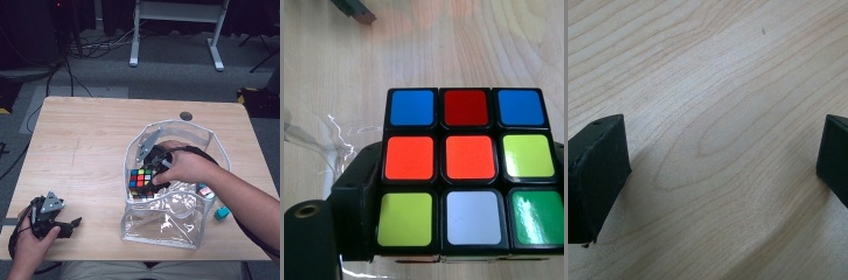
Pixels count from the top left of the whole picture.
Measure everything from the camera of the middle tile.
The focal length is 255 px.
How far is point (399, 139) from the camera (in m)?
0.087
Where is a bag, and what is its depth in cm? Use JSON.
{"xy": [305, 137], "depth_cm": 22.6}
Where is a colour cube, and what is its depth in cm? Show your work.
Position in the image: (473, 172)
Edge pixels: (381, 175), (557, 173)
Size in the image = √((557 - 381)² + (175 - 173)²) = 176 px
Physical size ≈ 5.6 cm
Depth = focal length · physical size / size in the image = 255 · 5.6 / 176 = 8.1 cm
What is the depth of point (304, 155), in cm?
22.2
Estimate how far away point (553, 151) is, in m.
0.085
